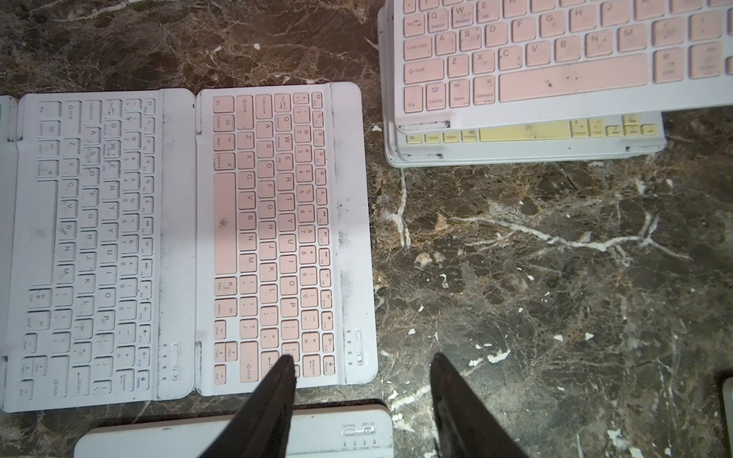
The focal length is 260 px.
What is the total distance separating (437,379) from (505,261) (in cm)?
18.2

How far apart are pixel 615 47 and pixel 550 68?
0.132 ft

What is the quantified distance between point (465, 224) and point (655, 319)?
19.4cm

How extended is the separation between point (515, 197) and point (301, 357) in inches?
9.22

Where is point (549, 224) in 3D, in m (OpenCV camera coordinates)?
(0.176, 0.001, 0.241)

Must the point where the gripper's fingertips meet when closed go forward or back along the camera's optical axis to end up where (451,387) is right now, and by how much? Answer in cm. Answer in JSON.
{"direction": "back", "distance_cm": 1.8}

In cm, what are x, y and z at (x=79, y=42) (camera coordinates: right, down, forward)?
(-25.9, -15.6, 23.5)

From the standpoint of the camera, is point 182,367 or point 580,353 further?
point 580,353

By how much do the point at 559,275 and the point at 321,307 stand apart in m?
0.218

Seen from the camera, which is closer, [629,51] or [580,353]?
[629,51]

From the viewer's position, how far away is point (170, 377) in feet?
0.679

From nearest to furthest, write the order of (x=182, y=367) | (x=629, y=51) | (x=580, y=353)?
1. (x=629, y=51)
2. (x=182, y=367)
3. (x=580, y=353)

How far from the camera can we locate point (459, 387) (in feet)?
0.248

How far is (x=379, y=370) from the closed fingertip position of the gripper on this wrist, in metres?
0.144

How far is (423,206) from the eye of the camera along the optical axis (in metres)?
0.237

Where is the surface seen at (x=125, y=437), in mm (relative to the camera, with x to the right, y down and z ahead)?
(-183, 157, 200)

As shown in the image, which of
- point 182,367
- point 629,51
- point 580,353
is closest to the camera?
point 629,51

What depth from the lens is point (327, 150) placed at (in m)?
0.232

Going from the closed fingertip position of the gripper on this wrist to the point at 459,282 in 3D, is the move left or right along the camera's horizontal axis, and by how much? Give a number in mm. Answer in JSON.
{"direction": "right", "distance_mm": 88}

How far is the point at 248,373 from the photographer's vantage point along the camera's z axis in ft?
0.689

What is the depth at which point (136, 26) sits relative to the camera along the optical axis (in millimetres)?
239

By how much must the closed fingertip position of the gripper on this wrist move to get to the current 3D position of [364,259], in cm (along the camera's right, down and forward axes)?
(0.3, -2.0, 13.0)

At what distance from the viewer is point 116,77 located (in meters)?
0.234

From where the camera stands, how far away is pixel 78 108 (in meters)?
0.224

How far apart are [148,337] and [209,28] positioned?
0.865 ft

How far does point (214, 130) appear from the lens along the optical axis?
229 millimetres
